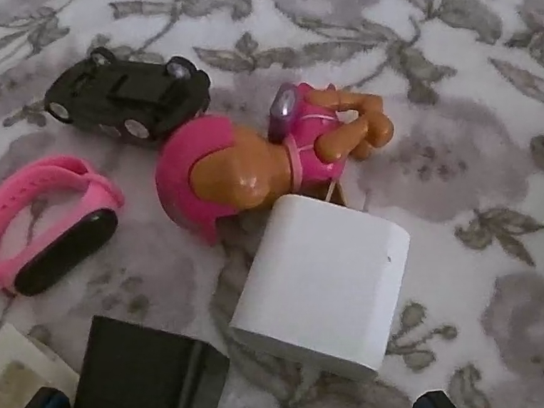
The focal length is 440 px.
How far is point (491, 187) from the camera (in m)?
0.145
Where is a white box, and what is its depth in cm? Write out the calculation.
Position in the image: (326, 274)
Edge pixels: (252, 264), (395, 306)
Span in the image = √((395 − 252)² + (306 − 264)²) = 149 px
Actual span ≈ 4.1 cm
Depth = focal length × actual span / span in the image = 440 × 4.1 / 149 = 12.1 cm
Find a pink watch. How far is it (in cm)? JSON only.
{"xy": [88, 226], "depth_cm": 14.7}
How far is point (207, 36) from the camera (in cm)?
19.4
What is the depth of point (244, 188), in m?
0.121
